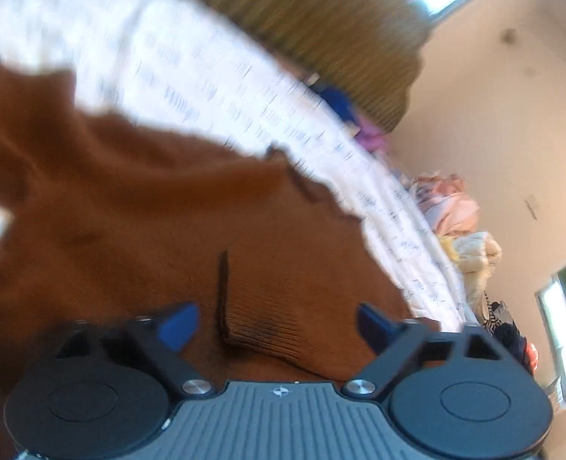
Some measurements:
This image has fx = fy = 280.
The picture puts point <174, 42> at a depth of 10.9 in.
From where the picture was taken, the brown sweater at <125, 221> is about 5.2 in away.
The depth of point <429, 30> minus the depth of point <284, 61> comes out to 8.4 in.
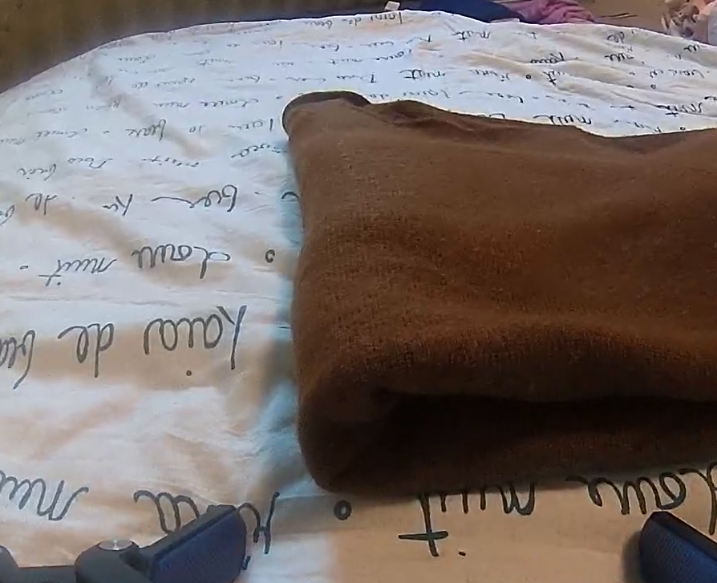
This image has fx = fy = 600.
The picture puts the folded brown garment at <558, 272> at a depth of 6.8 in.
From where the picture was taken, point <382, 154> is about 9.0 in away.
The depth of point <171, 24> minus the depth of point <62, 100> comes out to 24.5 in.
